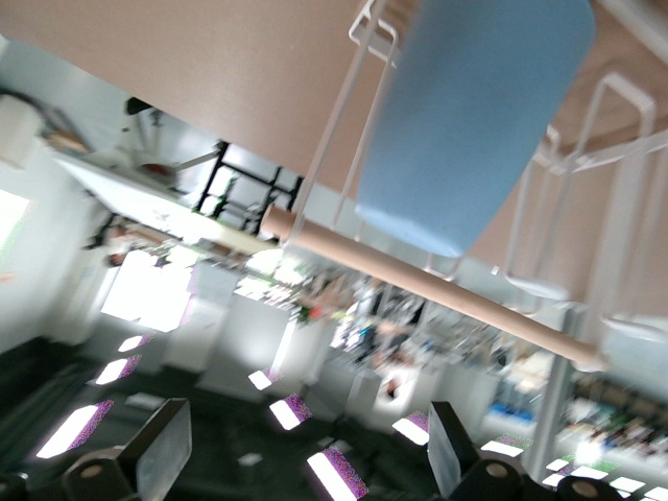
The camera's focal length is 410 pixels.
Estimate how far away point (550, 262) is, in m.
0.658
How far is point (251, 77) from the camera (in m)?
0.408
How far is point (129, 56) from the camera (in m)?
0.453
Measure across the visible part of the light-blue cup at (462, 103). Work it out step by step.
Actual span ~ 6.8 cm
Opposite edges: (396, 69), (538, 143)
Apparent span = sqrt((538 - 396)**2 + (143 - 69)**2) = 160 px
